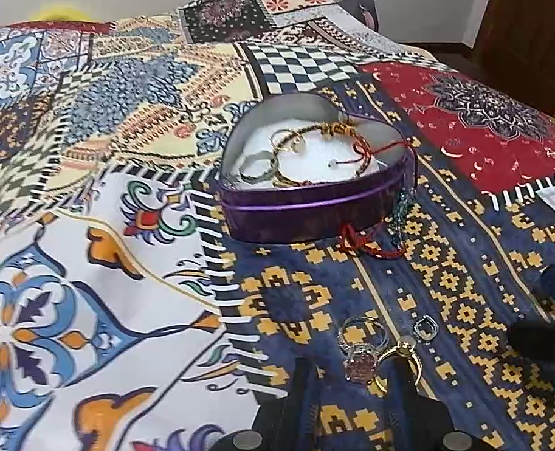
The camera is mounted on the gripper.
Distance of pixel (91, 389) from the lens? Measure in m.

0.110 m.

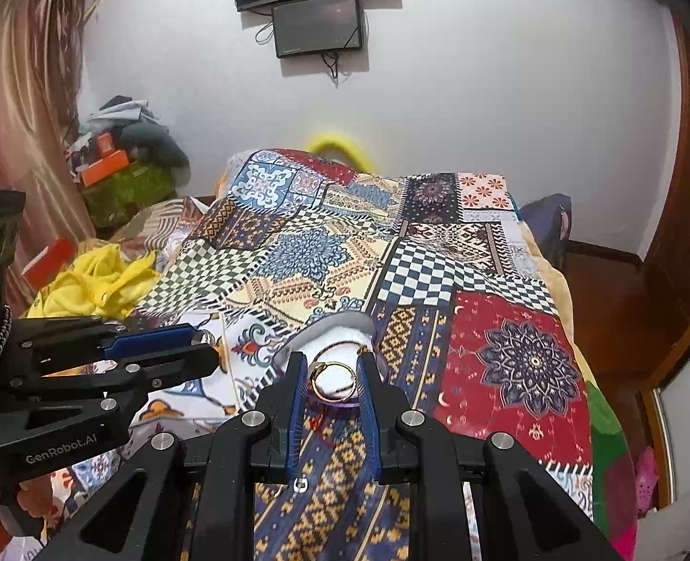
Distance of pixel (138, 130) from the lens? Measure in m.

1.163 m.

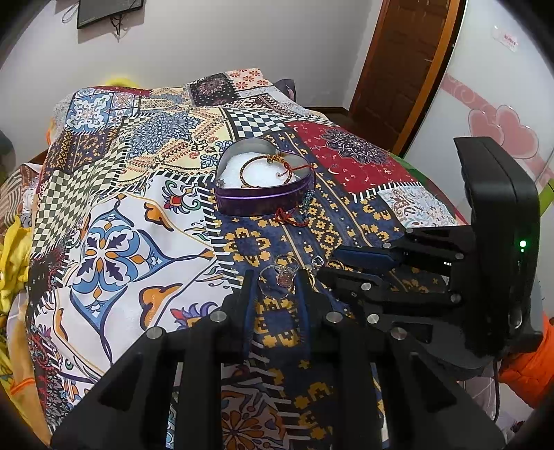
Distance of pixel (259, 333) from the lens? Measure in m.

0.122 m.

